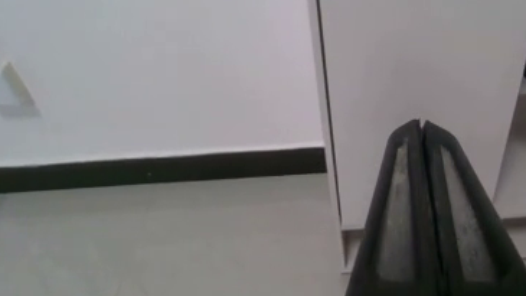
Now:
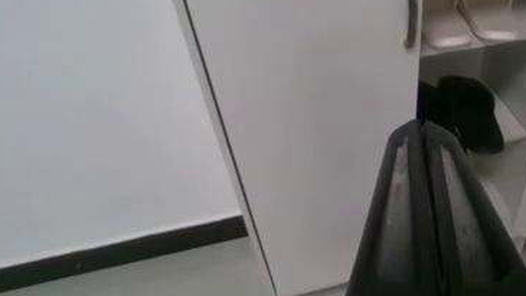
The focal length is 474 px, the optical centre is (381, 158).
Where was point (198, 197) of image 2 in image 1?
[274, 119]
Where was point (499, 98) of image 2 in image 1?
out of view
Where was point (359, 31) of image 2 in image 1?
out of view
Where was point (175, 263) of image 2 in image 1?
[240, 188]
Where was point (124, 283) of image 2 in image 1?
[188, 199]
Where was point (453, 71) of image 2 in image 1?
out of view
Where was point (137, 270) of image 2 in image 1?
[203, 189]
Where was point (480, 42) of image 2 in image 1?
out of view
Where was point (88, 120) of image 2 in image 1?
[179, 9]
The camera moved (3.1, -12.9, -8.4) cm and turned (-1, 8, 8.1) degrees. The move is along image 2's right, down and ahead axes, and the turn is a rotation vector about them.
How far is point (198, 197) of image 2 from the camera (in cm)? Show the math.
Match in image 1: (274, 119)
Lens distortion: small
Without the rotation = (274, 119) rotated by (1, -8, -8.1) degrees = (196, 130)
Parallax in y = 130 - 197 = -67 px
Pixels from centre = 130 - 158 = -28 px
Depth = (focal length · move down - pixels from centre · move ahead) / parallax = (474 · (-12.9) - (-28) · (-8.4)) / (-67) = (-6114.6 - 235.2) / (-67) = -6349.8 / (-67) = 94.8 cm
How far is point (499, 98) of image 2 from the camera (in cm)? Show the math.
Match in image 1: out of view, so can't triangulate
Estimated depth ≈ 87.2 cm
